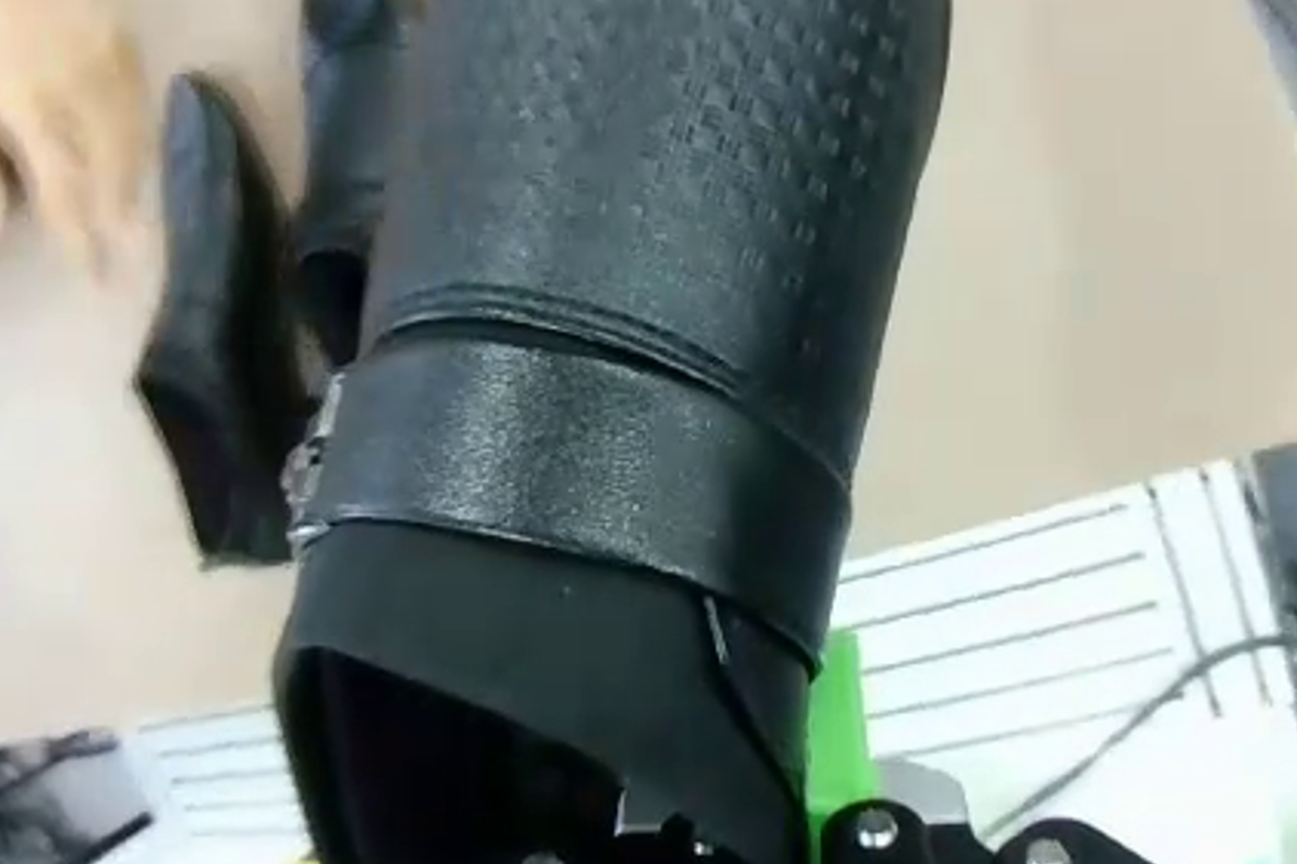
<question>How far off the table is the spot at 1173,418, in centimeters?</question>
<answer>0.0 cm</answer>
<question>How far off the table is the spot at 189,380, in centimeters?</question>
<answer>9.2 cm</answer>
